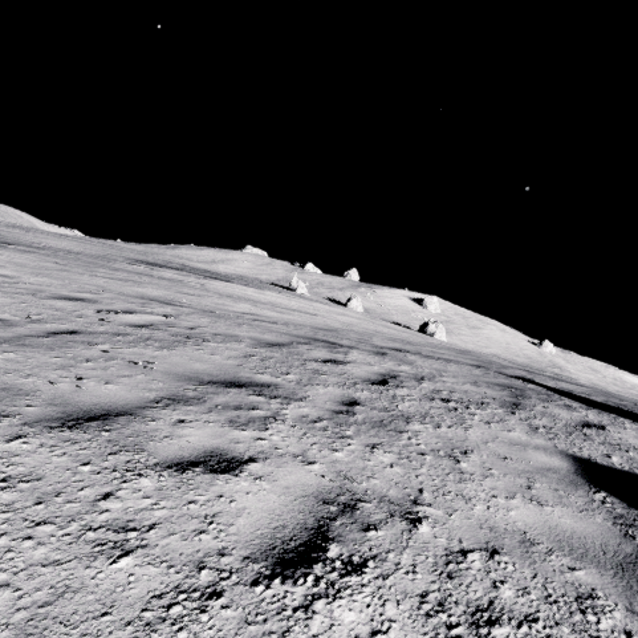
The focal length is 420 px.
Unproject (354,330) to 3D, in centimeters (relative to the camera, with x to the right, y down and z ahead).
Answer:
(119, 36, 1369)

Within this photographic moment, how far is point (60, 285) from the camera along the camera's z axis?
956 centimetres

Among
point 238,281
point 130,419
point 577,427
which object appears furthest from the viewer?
point 238,281

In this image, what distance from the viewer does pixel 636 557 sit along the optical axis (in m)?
2.99

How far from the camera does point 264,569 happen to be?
7.67ft

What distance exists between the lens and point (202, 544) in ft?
8.02

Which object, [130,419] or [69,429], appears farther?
[130,419]

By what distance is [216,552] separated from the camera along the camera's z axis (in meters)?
2.40

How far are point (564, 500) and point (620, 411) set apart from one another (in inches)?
242

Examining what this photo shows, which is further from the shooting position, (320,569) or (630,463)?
(630,463)

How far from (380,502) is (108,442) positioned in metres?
2.02

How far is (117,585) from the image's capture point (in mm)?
2128

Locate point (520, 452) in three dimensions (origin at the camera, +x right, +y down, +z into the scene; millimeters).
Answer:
(2211, 1454, 4631)

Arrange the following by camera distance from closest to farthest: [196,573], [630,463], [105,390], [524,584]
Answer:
1. [196,573]
2. [524,584]
3. [105,390]
4. [630,463]

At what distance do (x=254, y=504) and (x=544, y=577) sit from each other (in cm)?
182

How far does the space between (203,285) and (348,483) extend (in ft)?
44.9

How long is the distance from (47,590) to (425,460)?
2.90 m

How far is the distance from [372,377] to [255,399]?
8.19 feet

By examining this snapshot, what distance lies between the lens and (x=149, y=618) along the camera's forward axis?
1992mm

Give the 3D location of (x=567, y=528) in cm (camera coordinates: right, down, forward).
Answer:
(187, 157, 322)

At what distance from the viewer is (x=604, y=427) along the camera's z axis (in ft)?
21.0

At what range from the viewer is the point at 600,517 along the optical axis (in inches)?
137

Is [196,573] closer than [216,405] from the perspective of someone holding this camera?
Yes
